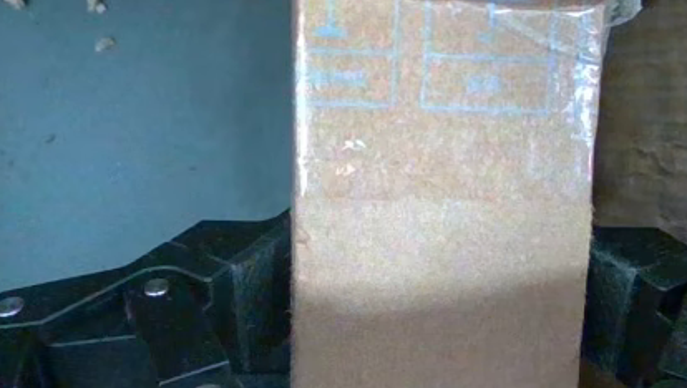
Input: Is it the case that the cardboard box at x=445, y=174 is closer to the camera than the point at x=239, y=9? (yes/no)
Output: Yes
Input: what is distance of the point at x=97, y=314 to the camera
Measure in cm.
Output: 10.9 cm
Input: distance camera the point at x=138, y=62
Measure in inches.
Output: 11.8 in
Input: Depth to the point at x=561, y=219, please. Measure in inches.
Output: 4.8 in
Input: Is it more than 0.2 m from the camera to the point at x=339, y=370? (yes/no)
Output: No
